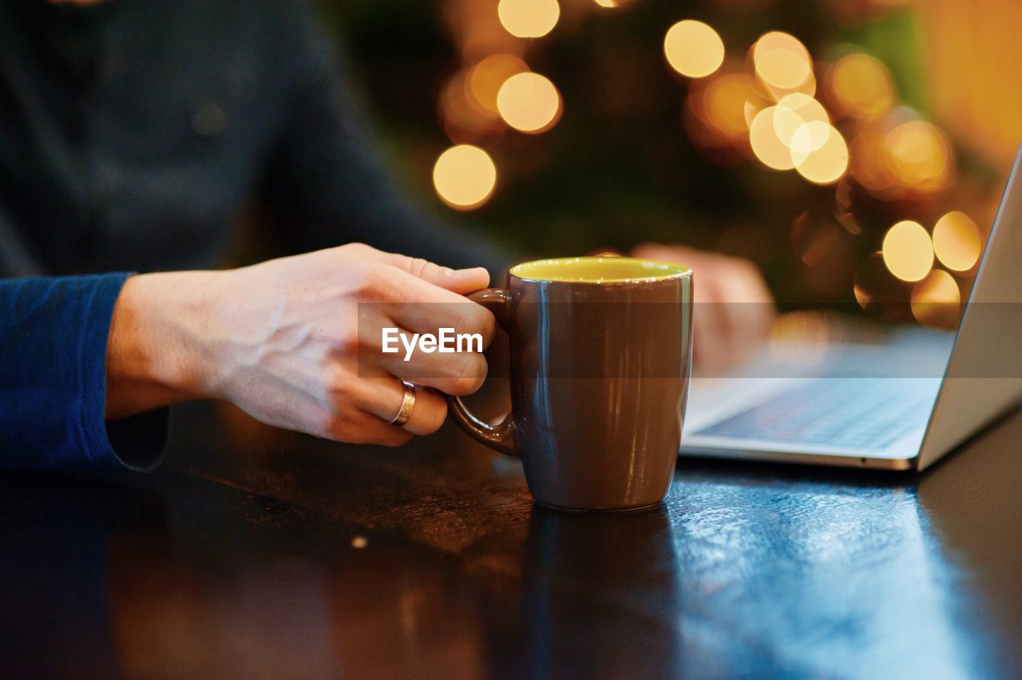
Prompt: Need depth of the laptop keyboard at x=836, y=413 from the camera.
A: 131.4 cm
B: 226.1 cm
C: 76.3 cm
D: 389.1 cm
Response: C

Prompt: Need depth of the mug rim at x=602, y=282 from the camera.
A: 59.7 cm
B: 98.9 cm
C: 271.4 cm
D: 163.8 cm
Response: A

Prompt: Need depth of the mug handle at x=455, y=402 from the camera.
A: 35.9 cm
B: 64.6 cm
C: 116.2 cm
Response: B

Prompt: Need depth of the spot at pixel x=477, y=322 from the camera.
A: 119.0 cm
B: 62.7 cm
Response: B

